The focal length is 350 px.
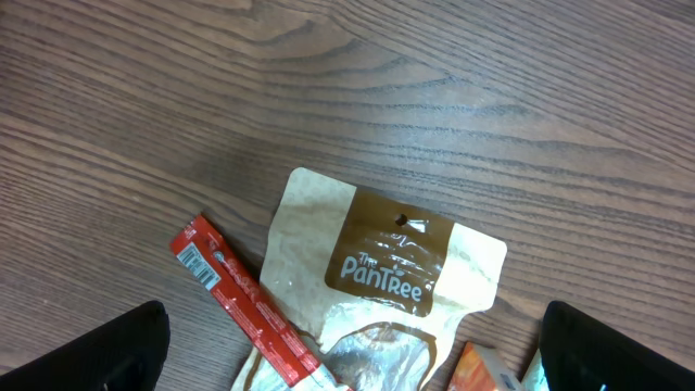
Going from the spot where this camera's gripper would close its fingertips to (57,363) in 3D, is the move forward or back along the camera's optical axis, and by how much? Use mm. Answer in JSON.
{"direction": "back", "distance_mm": 31}

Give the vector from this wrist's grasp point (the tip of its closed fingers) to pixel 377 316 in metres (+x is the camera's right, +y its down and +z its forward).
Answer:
(0.019, 0.041, 0.125)

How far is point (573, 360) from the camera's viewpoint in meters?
0.074

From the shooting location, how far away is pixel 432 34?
0.720ft

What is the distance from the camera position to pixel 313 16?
0.217 metres

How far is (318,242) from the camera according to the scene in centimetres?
22.3

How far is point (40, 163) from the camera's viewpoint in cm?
22.9

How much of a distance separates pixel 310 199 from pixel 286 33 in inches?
4.13

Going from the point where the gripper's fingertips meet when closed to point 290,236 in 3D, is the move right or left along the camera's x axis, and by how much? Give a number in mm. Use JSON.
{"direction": "left", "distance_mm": 36}

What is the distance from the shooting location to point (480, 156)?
233mm

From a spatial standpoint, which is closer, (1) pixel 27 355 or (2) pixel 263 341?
(2) pixel 263 341

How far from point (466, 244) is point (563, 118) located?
0.104 metres

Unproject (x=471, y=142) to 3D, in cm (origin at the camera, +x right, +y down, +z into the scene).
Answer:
(8.1, -3.5, 23.1)

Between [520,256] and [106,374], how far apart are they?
0.242 meters

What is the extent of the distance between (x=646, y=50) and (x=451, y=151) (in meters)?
0.139

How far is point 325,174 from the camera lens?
0.233 metres

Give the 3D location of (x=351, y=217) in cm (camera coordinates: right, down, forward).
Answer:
(0.2, 1.3, 22.6)

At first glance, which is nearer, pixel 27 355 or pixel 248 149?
pixel 248 149

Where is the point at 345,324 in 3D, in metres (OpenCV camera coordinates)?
(-0.002, 0.081, 0.224)

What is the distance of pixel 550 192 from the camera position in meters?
0.237

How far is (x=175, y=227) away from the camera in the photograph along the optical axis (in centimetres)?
23.8

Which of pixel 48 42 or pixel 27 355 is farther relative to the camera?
pixel 27 355

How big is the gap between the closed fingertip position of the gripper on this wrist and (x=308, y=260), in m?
0.129

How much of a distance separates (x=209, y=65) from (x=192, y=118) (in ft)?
0.115

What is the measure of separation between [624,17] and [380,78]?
158mm
